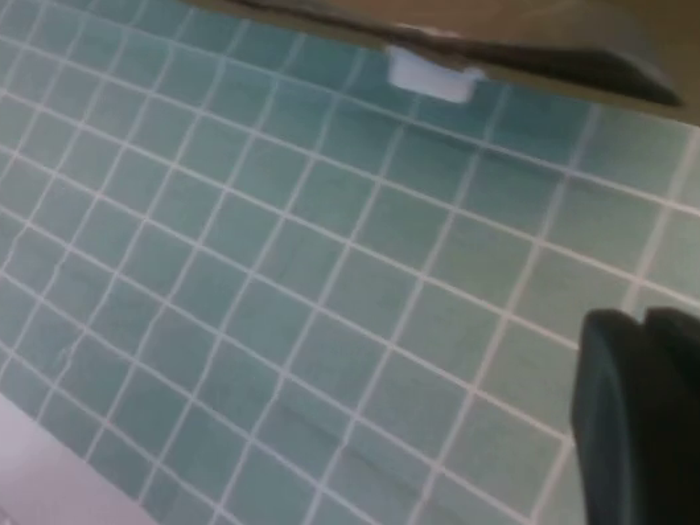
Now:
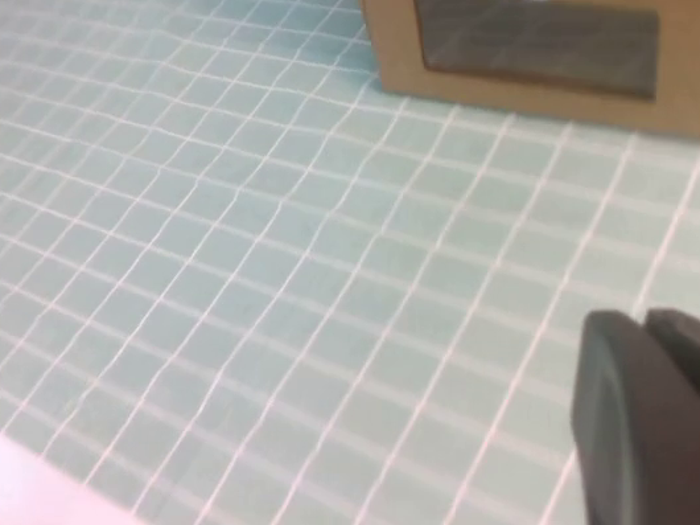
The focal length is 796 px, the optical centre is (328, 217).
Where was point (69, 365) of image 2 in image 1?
[55, 307]
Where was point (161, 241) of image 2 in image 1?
[147, 139]
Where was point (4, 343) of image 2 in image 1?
out of view
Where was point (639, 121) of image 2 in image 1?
out of view
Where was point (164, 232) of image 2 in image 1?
[149, 126]
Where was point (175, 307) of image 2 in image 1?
[168, 233]
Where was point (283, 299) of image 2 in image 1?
[295, 227]
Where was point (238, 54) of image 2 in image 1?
out of view
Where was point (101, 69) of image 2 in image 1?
out of view
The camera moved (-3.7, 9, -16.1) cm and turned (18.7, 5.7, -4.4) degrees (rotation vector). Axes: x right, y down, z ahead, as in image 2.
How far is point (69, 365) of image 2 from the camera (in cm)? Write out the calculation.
In image 1: (55, 307)
Lens distortion: small
With the camera's turn undone = (55, 307) rotated by (-18.7, -5.7, 4.4) degrees = (-87, 572)
Disparity in y = 572 - 365 = 207 px
Pixels from centre = 572 - 217 = 355 px
Depth = (focal length * move down - pixels from centre * move ahead) / disparity = (796 * 9 - 355 * (-16.1)) / 207 = (7164 - (-5715.5)) / 207 = 12879.5 / 207 = 62.2 cm
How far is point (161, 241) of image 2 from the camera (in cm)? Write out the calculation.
In image 1: (147, 139)
Lens distortion: small
With the camera's turn undone = (147, 139) rotated by (-18.7, -5.7, 4.4) degrees = (53, 386)
Disparity in y = 386 - 241 = 145 px
Pixels from centre = 386 - 217 = 169 px
Depth = (focal length * move down - pixels from centre * move ahead) / disparity = (796 * 9 - 169 * (-16.1)) / 145 = (7164 - (-2720.9)) / 145 = 9884.9 / 145 = 68.2 cm
